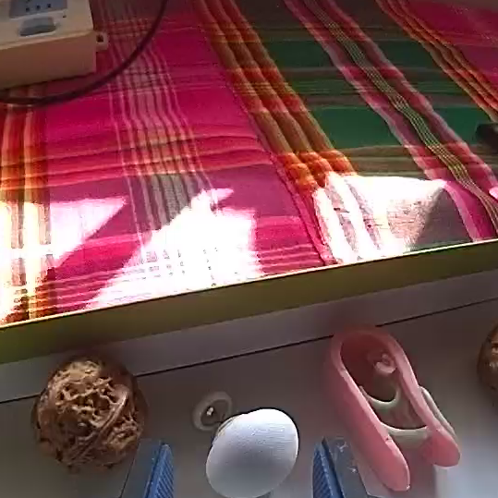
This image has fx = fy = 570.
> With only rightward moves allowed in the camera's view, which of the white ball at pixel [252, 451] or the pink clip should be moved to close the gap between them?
The white ball
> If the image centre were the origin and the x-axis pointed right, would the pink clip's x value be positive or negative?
Positive
